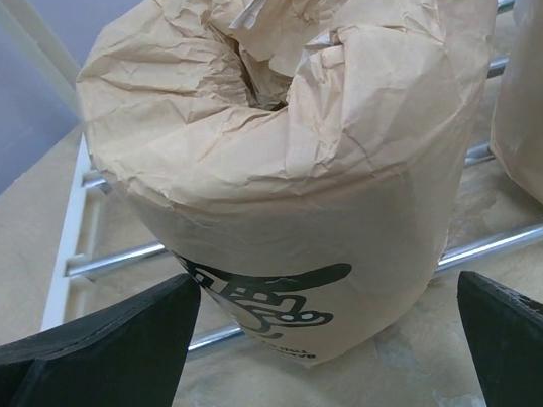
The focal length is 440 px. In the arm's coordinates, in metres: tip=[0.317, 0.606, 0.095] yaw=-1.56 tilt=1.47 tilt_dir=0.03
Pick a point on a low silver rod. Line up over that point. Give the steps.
Low silver rod: pixel (506, 242)
Going straight down, the gripper lands at: (326, 278)
Offset right in the picture ≈ 0.079 m
Offset up in the picture ≈ 0.047 m
Picture right, in the arm's axes = (cos(yaw), sin(yaw)) = (cos(-1.56), sin(-1.56)) = (0.011, -1.000)
Picture up, in the arm's axes = (-sin(yaw), cos(yaw)) = (1.000, 0.011)
Move = offset right × picture right + offset up × picture up = 0.079 × (0.011, -1.000) + 0.047 × (1.000, 0.011) = (0.048, -0.078) m
Target = tip + move = (0.317, 0.606) + (0.048, -0.078) = (0.365, 0.528) m
Distance to move = √(0.048² + (-0.078)²) = 0.092 m
Lined up before moving (within 0.02 m)? 0.092 ≥ 0.02, so no
